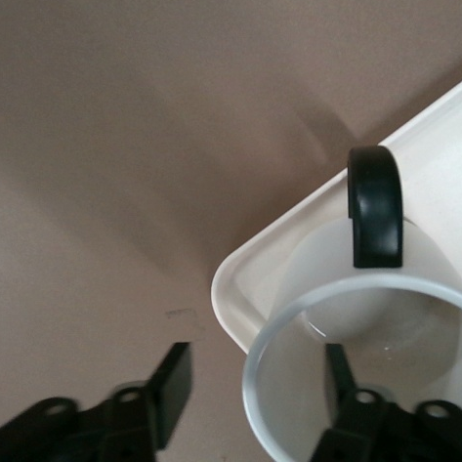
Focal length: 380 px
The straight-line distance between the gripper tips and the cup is 9.4 cm.
